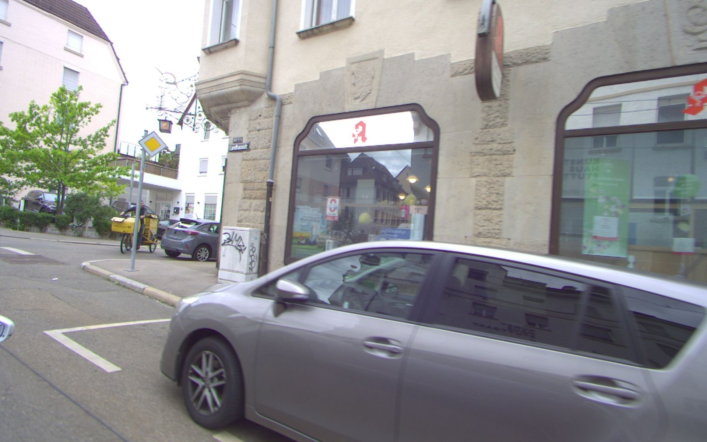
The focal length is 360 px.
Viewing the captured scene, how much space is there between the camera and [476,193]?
17.5ft

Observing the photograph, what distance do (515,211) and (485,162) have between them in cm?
81

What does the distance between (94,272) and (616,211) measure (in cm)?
930

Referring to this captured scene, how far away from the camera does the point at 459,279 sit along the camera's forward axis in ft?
7.34

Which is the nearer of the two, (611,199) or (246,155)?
(611,199)

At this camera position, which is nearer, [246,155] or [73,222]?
[246,155]

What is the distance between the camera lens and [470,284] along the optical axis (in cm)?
320

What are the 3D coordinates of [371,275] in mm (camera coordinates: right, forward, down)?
(176, 3845, 456)

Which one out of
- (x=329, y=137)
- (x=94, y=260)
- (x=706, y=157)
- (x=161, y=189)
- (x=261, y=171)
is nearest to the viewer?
(x=706, y=157)

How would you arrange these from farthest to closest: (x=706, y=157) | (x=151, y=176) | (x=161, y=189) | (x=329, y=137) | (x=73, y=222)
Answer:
(x=161, y=189)
(x=151, y=176)
(x=73, y=222)
(x=329, y=137)
(x=706, y=157)

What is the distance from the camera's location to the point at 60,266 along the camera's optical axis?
26.2ft

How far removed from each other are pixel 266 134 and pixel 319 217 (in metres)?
2.05

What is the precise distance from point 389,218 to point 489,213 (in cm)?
206

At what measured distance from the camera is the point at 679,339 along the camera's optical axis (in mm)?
2652

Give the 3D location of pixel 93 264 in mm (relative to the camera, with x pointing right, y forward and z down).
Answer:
(-5917, 8211, 731)

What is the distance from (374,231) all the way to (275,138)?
2685mm

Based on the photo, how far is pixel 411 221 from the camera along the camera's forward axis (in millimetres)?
6636

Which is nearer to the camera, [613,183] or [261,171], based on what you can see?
[613,183]

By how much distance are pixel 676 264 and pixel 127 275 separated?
9.15 meters

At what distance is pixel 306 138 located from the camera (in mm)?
7249

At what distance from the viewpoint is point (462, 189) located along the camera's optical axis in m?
5.47

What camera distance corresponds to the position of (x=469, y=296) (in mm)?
3002

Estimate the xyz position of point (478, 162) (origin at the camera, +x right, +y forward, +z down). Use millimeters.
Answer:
(1816, 5365, -976)
